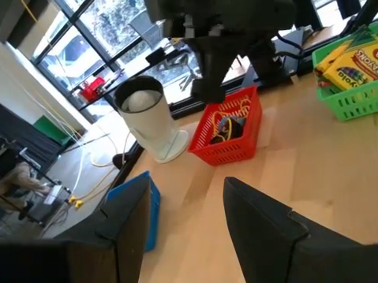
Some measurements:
Side offset from my fingertips to the red basket at [231, 130]? Roughly is fine. -> 4 inches right
Report the depth value at the crayon box at [357, 63]. Roughly is fine. -> 14 inches
What's the sideways correction so the jaws line up with the crayon box at [357, 63]? Roughly is fine. -> 10 inches right
If I'm looking through this camera, how far away is the red basket at [231, 130]? Roughly is fine. -> 17 inches
